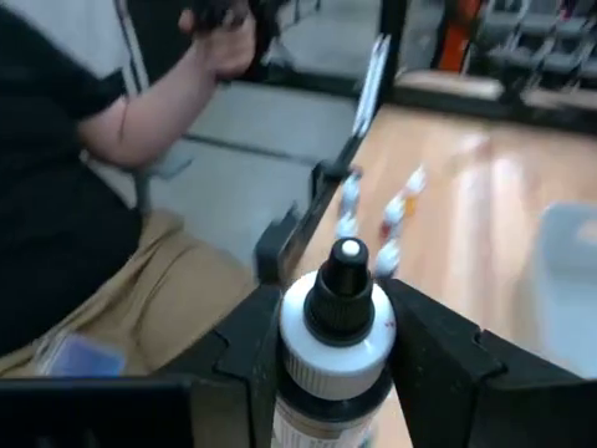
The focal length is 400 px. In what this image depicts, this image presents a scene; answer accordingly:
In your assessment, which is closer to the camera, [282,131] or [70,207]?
[70,207]

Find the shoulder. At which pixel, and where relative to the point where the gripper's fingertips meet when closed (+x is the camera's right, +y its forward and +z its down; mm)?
(294, 335), offset (-10, -20, 6)

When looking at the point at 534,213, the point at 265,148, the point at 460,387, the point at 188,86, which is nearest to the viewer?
the point at 460,387

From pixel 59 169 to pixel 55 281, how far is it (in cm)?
16.3

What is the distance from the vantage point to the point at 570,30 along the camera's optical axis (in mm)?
1782

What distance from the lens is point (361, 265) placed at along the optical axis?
0.258ft

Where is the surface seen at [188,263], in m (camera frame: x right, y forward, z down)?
(-0.185, 0.677, 0.066)

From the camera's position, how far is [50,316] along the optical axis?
21.10 inches

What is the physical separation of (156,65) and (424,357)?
2.86 meters

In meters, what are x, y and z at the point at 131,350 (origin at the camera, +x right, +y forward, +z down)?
(-0.250, 0.596, 0.188)

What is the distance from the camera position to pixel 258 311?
0.08 metres

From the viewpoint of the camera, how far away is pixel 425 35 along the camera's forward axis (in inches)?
96.33

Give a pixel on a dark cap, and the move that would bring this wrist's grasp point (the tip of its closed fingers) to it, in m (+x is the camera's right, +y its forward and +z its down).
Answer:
(341,316), offset (0.000, -0.026, 0.000)

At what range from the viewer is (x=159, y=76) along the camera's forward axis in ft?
8.60

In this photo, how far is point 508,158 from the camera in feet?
1.84

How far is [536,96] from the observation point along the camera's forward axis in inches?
26.53

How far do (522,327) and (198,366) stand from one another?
0.35 m

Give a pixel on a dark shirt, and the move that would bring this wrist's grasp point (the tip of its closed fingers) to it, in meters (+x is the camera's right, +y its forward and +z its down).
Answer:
(6, 163), offset (-0.381, 0.397, -0.096)

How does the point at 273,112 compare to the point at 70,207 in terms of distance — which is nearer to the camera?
the point at 70,207

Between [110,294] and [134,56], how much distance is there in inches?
88.07
